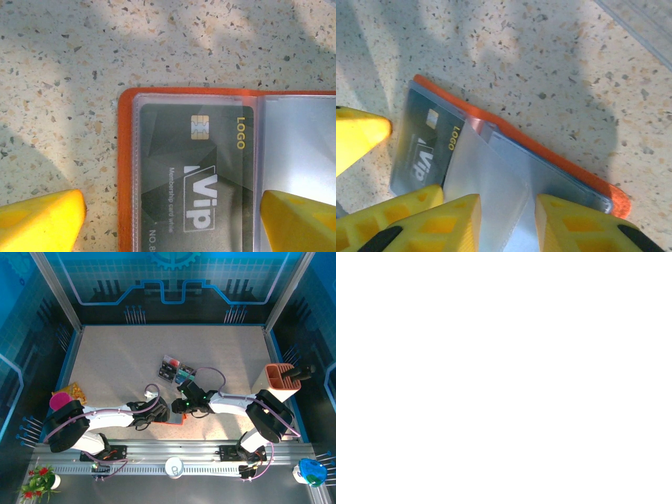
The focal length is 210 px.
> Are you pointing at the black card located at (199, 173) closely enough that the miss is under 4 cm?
yep
